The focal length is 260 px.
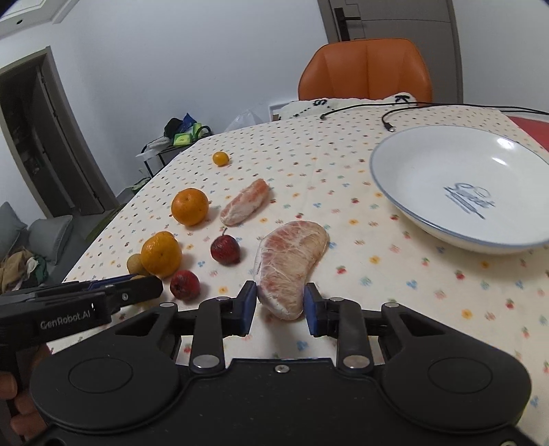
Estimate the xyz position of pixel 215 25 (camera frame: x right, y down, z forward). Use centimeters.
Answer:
(-45.5, -137.5, 131.5)

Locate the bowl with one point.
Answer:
(429, 213)

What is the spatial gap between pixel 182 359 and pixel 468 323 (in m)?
0.187

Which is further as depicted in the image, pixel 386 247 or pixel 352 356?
pixel 386 247

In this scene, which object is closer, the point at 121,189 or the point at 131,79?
the point at 131,79

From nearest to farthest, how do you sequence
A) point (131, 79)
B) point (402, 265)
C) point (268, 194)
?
point (402, 265) → point (268, 194) → point (131, 79)

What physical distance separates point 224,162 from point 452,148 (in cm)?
32.9

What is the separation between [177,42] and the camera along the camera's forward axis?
1.415 metres

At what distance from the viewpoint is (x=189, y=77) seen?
1.604m

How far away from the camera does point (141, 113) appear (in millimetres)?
1852

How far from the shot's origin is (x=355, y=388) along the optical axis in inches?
1.86

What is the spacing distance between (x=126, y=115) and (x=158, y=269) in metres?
2.376

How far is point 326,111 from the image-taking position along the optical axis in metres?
0.750

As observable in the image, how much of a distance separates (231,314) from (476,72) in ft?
5.620

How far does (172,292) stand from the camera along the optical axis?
0.187 m

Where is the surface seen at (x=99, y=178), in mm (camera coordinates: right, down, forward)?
(-1922, -503, 2160)

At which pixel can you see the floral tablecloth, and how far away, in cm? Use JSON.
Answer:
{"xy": [377, 261], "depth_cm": 17.9}

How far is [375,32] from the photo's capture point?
117.0 centimetres

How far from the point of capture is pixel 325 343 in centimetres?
14.1
